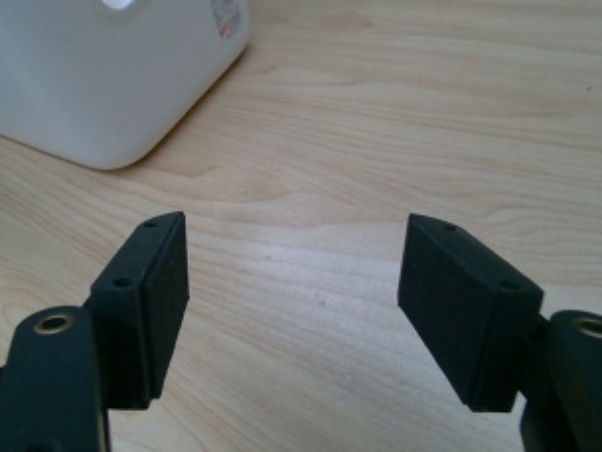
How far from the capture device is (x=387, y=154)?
0.238 m

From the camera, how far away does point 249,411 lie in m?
0.169

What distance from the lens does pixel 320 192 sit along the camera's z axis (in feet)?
0.753

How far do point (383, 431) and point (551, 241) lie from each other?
109mm

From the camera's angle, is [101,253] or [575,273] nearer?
[575,273]

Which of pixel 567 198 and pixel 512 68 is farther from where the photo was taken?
pixel 512 68

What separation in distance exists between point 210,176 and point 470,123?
147 millimetres

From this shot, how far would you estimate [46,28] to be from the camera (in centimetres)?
18.1

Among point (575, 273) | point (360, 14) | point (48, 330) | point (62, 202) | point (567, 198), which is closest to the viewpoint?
point (48, 330)

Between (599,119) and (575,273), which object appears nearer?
(575,273)

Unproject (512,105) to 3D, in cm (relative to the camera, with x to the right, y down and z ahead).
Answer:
(11.4, -6.6, 24.6)

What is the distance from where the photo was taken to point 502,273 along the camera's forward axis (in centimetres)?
7.9

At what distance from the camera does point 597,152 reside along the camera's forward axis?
0.219m

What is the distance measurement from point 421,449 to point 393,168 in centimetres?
13.4

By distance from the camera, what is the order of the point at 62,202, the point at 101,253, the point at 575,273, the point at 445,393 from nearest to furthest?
the point at 445,393 → the point at 575,273 → the point at 101,253 → the point at 62,202

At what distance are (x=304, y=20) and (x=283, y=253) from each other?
21.4 centimetres

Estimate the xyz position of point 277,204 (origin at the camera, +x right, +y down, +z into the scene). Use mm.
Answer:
(-13, -12, 229)

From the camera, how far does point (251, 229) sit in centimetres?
22.2

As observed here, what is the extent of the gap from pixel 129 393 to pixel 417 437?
11.9 cm

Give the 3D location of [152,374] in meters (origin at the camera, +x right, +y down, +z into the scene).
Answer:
(-0.026, 0.026, 0.074)

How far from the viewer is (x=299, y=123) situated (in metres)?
0.265

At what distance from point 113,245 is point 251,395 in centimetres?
11.7

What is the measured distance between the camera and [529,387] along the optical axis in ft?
0.246
